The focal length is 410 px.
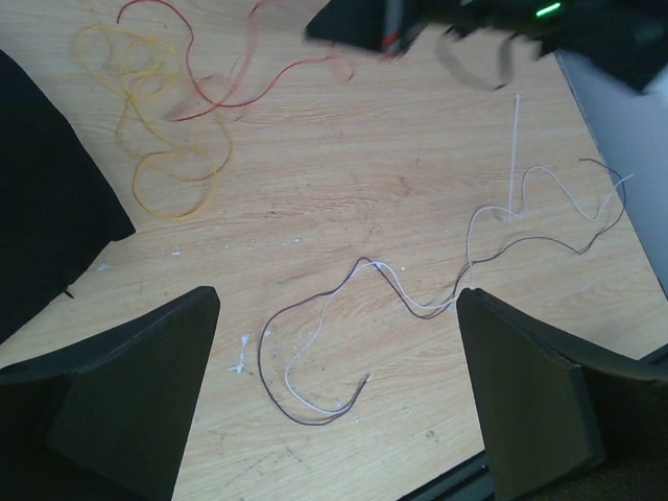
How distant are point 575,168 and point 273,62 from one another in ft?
1.767

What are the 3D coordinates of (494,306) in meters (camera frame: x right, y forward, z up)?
(0.046, 0.118, -0.016)

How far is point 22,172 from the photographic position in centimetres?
34.6

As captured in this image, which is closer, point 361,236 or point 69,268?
point 69,268

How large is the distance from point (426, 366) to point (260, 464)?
0.713ft

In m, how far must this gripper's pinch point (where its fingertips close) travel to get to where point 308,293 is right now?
0.313

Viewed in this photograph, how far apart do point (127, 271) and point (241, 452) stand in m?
0.206

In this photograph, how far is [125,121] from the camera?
0.436 metres

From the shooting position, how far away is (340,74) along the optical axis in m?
0.567

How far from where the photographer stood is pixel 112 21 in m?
0.460

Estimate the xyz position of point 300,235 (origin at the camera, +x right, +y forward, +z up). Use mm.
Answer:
(-40, 477, 19)

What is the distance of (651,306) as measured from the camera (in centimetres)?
68.0

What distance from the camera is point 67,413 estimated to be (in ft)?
0.224

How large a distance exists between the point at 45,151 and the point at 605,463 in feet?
1.441

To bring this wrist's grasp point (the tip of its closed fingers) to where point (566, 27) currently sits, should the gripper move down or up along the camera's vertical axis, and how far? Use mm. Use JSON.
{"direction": "up", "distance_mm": 167}

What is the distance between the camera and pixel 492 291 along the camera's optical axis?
561 mm

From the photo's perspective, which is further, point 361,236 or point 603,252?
point 603,252

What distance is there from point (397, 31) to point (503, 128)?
411mm

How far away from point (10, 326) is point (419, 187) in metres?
0.474

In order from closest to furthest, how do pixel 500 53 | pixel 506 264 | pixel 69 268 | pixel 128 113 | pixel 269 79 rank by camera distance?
pixel 69 268 < pixel 128 113 < pixel 269 79 < pixel 506 264 < pixel 500 53

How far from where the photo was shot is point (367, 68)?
0.588 meters

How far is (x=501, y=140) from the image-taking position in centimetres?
65.4

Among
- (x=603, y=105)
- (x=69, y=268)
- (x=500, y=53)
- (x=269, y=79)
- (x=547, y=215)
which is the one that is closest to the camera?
(x=69, y=268)

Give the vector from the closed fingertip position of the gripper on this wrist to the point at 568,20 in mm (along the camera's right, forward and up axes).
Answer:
(160, 116, 170)

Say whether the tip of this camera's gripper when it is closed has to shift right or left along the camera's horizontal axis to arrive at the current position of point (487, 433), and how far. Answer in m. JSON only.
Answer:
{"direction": "right", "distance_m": 0.051}

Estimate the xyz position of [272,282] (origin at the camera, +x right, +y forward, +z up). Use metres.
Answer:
(-0.067, 0.449, -0.034)

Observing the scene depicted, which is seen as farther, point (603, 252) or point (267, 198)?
point (603, 252)
